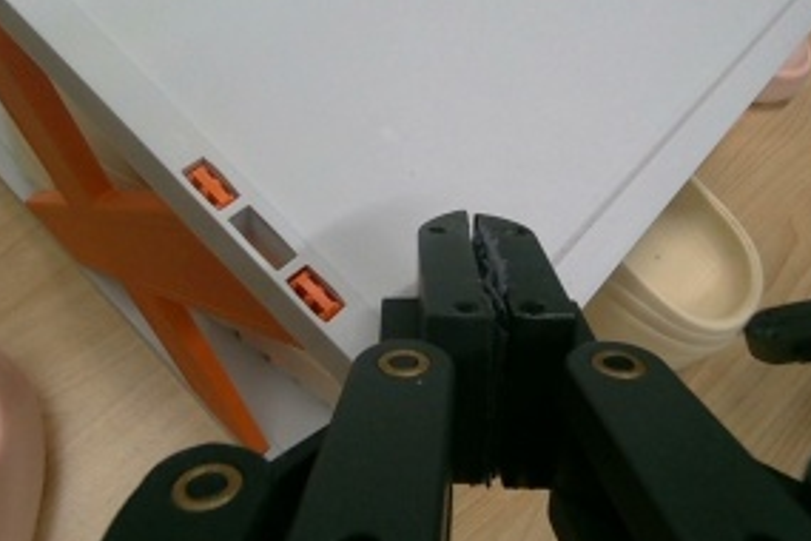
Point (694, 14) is 17 cm above the work surface.
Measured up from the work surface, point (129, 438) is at 0 cm.
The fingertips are 17 cm off the work surface.
